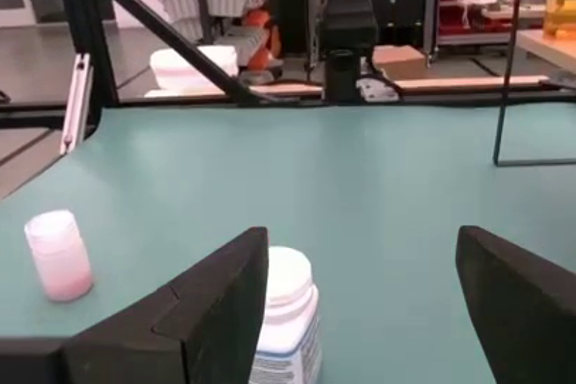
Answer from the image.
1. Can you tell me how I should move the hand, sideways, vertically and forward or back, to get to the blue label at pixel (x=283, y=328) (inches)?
1.1 inches left, then 3.9 inches down, then 3.4 inches forward
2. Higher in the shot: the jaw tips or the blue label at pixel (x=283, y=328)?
the jaw tips
